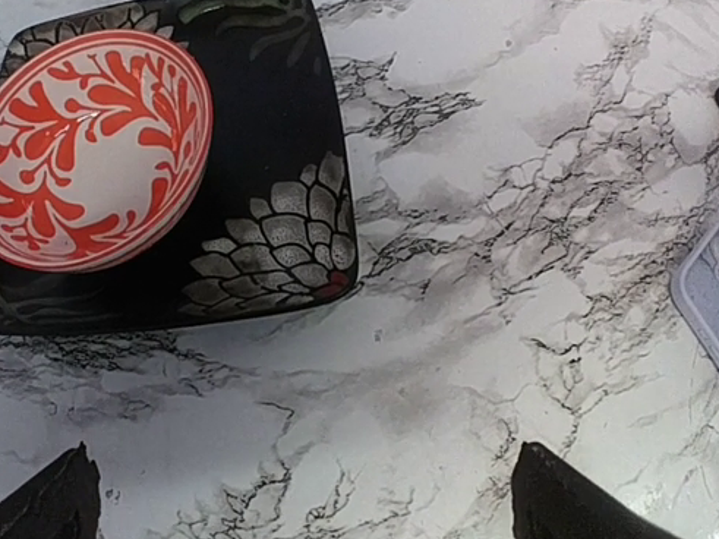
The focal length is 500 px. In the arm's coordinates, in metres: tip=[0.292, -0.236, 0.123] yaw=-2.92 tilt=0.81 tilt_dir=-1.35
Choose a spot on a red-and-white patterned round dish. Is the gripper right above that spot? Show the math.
Red-and-white patterned round dish: pixel (87, 155)
Spot straight below the gripper: (307, 446)
Error right in the picture ~ -0.106 m
Error up in the picture ~ 0.133 m
Picture right, in the arm's axes = (cos(yaw), sin(yaw)) = (cos(-2.92), sin(-2.92)) = (-0.976, -0.220)
Picture up, in the arm's axes = (-sin(yaw), cos(yaw)) = (0.220, -0.976)
Move = error right * picture right + error up * picture up = -0.106 * (-0.976, -0.220) + 0.133 * (0.220, -0.976) = (0.133, -0.106) m
Goal = tip + move = (0.292, -0.236) + (0.133, -0.106) = (0.425, -0.342) m
Length of the move = sqrt(0.133**2 + (-0.106)**2) = 0.170 m
Lined up (within 0.02 m)? 0.170 >= 0.02, so no
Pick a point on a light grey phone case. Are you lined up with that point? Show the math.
Light grey phone case: pixel (715, 287)
Spot straight below the gripper: (307, 446)
Error right in the picture ~ 0.238 m
Error up in the picture ~ 0.057 m
Picture right, in the arm's axes = (cos(yaw), sin(yaw)) = (cos(-2.92), sin(-2.92)) = (-0.976, -0.220)
Picture up, in the arm's axes = (-sin(yaw), cos(yaw)) = (0.220, -0.976)
Move = error right * picture right + error up * picture up = 0.238 * (-0.976, -0.220) + 0.057 * (0.220, -0.976) = (-0.220, -0.108) m
Goal = tip + move = (0.292, -0.236) + (-0.220, -0.108) = (0.072, -0.344) m
Length of the move = sqrt((-0.220)**2 + (-0.108)**2) = 0.245 m
Lined up (within 0.02 m)? 0.245 >= 0.02, so no
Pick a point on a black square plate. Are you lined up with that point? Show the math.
Black square plate: pixel (262, 245)
Spot straight below the gripper: (307, 446)
Error right in the picture ~ -0.019 m
Error up in the picture ~ 0.089 m
Picture right, in the arm's axes = (cos(yaw), sin(yaw)) = (cos(-2.92), sin(-2.92)) = (-0.976, -0.220)
Picture up, in the arm's axes = (-sin(yaw), cos(yaw)) = (0.220, -0.976)
Move = error right * picture right + error up * picture up = -0.019 * (-0.976, -0.220) + 0.089 * (0.220, -0.976) = (0.038, -0.083) m
Goal = tip + move = (0.292, -0.236) + (0.038, -0.083) = (0.330, -0.319) m
Length of the move = sqrt(0.038**2 + (-0.083)**2) = 0.091 m
Lined up (within 0.02 m)? 0.091 >= 0.02, so no
